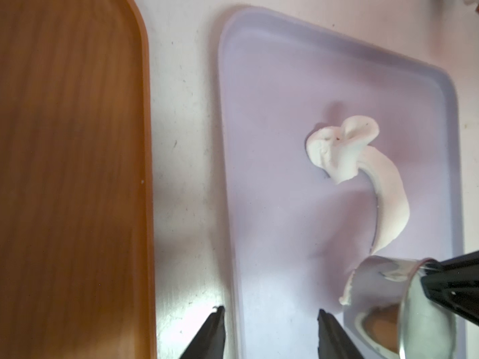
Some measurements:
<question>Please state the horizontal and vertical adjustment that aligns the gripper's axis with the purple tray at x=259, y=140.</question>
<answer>Left 0.6 cm, up 5.3 cm</answer>
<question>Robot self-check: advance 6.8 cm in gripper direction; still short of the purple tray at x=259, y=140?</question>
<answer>Yes</answer>
